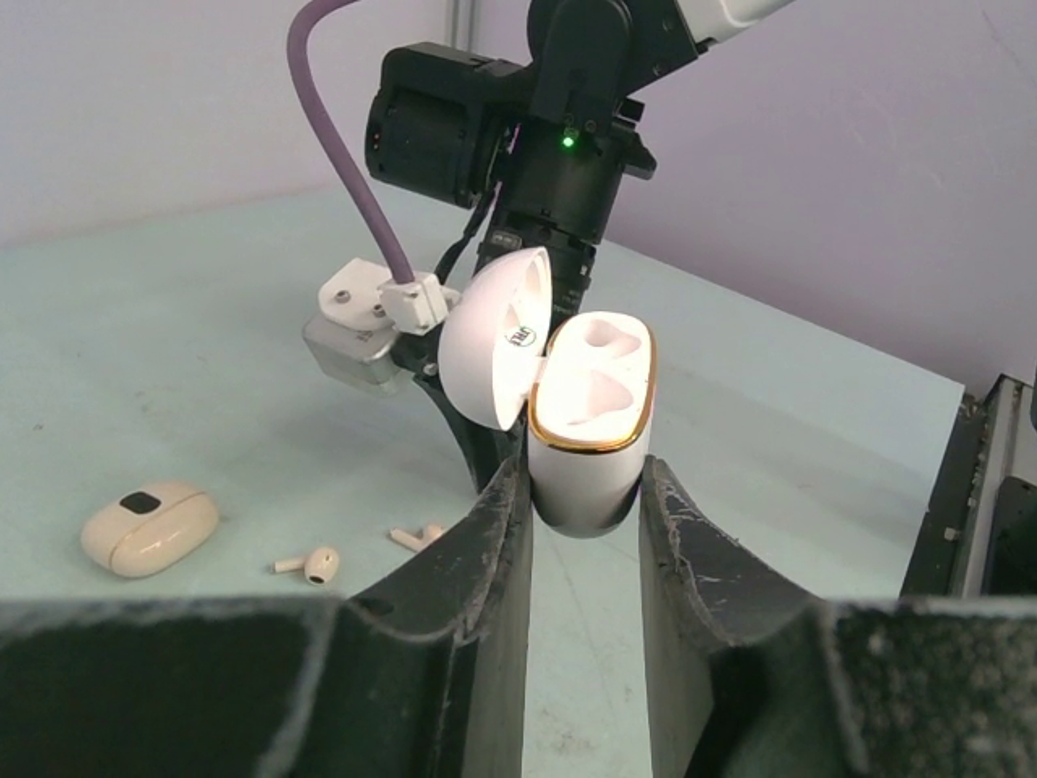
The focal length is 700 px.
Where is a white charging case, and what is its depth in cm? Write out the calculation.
Location: (587, 388)
Endpoints: (478, 274), (637, 477)
Apparent span = sqrt((637 - 478)**2 + (477 - 274)**2) = 258 px
Real span ~ 4.8 cm
Depth = focal length * real span / apparent span = 700 * 4.8 / 258 = 13.0 cm
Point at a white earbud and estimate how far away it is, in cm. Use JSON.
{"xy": [320, 563], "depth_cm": 34.1}
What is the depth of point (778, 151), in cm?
72.9
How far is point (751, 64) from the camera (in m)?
0.712
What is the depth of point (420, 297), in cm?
25.8
